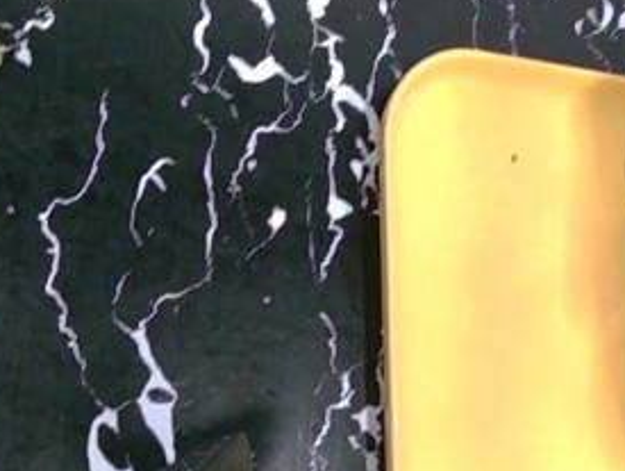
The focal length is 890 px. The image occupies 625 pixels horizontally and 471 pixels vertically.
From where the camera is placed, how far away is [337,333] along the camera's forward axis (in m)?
0.289

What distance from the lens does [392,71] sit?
31.2cm

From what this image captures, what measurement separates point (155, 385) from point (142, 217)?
50 millimetres

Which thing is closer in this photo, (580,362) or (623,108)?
(580,362)

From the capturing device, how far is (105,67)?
28.3 cm

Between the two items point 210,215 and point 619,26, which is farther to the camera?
point 619,26

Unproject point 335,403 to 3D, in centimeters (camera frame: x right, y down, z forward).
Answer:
(0.7, 5.4, 28.4)

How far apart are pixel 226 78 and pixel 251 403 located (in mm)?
101

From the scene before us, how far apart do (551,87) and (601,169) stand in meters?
0.036

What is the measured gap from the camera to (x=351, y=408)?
28.5 centimetres

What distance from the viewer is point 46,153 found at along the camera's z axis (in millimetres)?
274

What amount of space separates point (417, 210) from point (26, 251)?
0.391 ft

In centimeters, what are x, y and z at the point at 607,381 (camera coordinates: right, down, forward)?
(10.8, 5.3, 31.3)

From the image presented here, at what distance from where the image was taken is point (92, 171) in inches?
10.88

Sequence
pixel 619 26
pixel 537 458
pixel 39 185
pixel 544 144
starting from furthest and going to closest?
pixel 619 26, pixel 544 144, pixel 537 458, pixel 39 185

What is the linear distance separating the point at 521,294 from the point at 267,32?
12.1cm

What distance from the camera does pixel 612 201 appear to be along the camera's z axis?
326 millimetres

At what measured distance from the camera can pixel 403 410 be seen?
0.938 ft

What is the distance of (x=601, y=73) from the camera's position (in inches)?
12.72

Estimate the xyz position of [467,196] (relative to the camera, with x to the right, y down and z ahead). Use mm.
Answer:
(53, -13, 307)

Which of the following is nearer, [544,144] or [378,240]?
[378,240]

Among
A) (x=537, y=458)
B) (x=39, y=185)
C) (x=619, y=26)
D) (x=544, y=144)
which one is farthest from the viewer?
(x=619, y=26)
